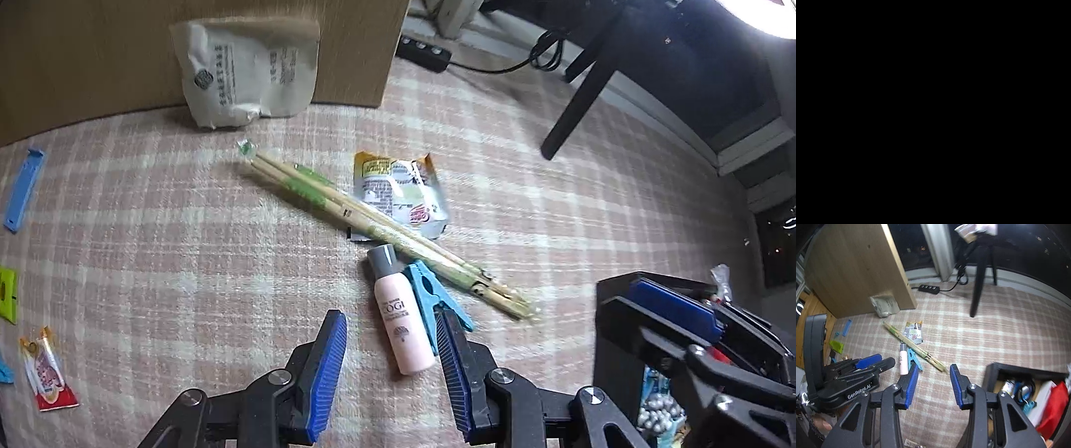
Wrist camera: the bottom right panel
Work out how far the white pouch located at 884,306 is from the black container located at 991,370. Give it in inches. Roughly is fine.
12
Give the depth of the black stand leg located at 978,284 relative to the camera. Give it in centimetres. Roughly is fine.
18
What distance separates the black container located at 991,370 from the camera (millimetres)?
148
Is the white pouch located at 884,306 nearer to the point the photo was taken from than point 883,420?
nope
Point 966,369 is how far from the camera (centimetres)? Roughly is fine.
20
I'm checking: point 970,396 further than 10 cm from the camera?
nope
